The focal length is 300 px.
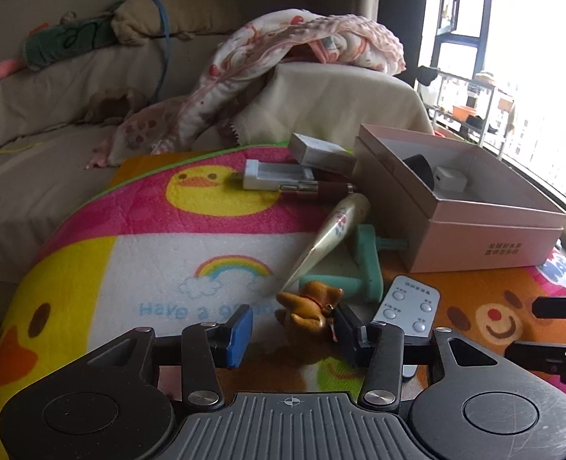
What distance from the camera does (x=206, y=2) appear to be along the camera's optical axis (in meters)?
0.789

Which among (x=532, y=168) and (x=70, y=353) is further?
(x=532, y=168)

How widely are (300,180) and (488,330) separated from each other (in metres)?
0.240

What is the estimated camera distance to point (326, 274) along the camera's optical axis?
0.702ft

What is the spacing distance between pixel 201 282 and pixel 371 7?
0.836m

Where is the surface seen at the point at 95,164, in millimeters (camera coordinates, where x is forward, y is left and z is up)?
(534, 399, 141)

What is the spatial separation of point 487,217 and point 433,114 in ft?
9.341

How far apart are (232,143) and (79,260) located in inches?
11.85

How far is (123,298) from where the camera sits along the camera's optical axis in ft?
0.578

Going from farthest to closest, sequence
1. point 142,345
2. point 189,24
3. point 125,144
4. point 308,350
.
point 189,24, point 125,144, point 308,350, point 142,345

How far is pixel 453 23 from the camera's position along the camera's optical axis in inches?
73.70

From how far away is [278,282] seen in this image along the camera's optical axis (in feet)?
0.682

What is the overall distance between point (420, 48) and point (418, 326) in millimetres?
1130

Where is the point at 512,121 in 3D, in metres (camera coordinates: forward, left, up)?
(1.619, -1.690, 0.820)

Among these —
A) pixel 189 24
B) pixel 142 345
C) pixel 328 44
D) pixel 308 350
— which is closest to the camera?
pixel 142 345

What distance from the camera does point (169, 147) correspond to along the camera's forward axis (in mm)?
471

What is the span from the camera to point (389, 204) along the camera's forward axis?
0.267 m

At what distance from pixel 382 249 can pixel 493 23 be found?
2.925 metres

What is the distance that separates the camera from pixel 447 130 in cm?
236.8

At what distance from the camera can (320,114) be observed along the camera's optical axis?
44.7 cm

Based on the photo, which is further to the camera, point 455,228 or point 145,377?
point 455,228

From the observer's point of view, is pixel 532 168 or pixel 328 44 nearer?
pixel 328 44

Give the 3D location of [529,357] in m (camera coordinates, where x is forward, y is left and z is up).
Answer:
(0.128, -0.156, -0.079)
